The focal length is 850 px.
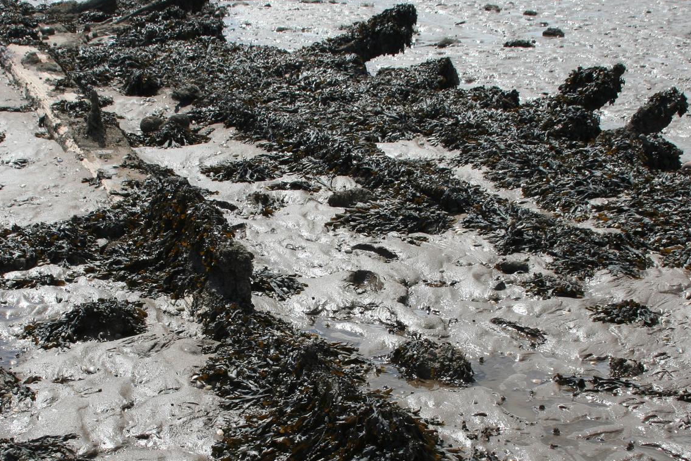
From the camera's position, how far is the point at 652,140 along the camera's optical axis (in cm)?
804

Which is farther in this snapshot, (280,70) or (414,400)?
(280,70)

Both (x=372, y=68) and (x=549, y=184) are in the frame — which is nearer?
(x=549, y=184)

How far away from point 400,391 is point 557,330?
129cm

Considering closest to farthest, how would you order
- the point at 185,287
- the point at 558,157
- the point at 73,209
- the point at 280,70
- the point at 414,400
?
the point at 414,400, the point at 185,287, the point at 73,209, the point at 558,157, the point at 280,70

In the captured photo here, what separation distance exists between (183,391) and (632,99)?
7134 millimetres

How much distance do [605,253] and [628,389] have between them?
1.68m

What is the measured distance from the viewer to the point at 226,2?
13.7 m

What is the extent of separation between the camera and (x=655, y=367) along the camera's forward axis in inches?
196

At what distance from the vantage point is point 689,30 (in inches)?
493

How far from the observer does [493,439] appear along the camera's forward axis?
425 centimetres

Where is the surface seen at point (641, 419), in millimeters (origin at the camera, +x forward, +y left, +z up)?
(4499, -1555, -994)

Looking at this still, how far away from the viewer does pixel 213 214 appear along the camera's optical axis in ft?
18.6

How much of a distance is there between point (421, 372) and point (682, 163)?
4.66 metres

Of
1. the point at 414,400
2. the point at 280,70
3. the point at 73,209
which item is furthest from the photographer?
the point at 280,70

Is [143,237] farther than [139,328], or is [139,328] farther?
[143,237]

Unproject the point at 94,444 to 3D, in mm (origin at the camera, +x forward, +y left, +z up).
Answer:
(4020, 1219, -1038)

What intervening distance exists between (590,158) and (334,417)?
4.86m

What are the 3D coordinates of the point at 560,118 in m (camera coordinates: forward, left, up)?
(8.60, -2.13, 1.10)

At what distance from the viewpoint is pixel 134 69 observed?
398 inches

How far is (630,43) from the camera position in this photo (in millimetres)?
11877

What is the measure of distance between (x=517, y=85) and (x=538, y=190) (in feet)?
10.3

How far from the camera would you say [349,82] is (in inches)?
391
